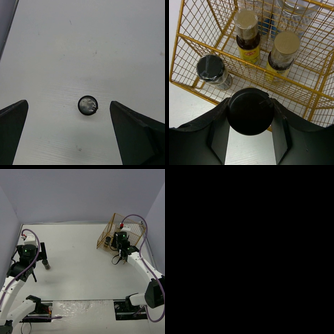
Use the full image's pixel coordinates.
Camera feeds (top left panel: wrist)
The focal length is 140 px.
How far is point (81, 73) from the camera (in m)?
0.402
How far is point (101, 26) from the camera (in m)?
0.430
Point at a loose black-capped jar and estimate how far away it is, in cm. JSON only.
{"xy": [88, 106], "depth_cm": 27.6}
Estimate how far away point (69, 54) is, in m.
0.417
